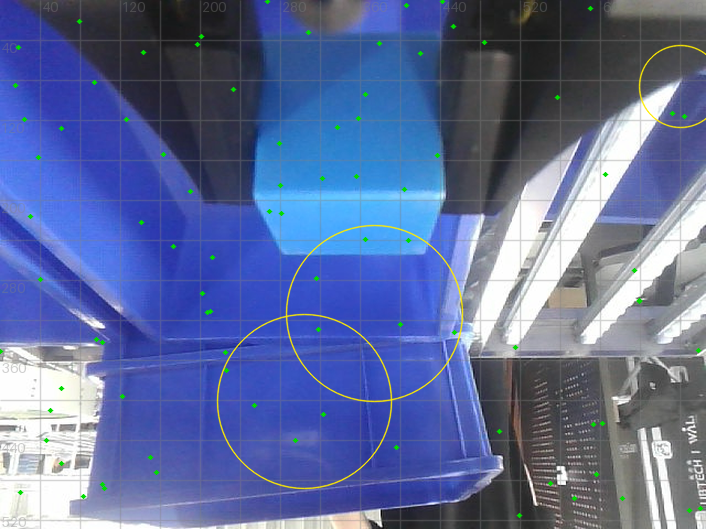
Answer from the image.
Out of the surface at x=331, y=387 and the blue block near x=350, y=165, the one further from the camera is the surface at x=331, y=387.
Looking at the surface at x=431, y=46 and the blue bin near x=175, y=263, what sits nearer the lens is the surface at x=431, y=46.
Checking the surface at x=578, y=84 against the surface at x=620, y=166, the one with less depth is the surface at x=578, y=84.
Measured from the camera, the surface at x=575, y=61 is 6.7 centimetres away.
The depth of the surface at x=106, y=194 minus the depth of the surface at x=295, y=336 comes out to -11.3 centimetres.
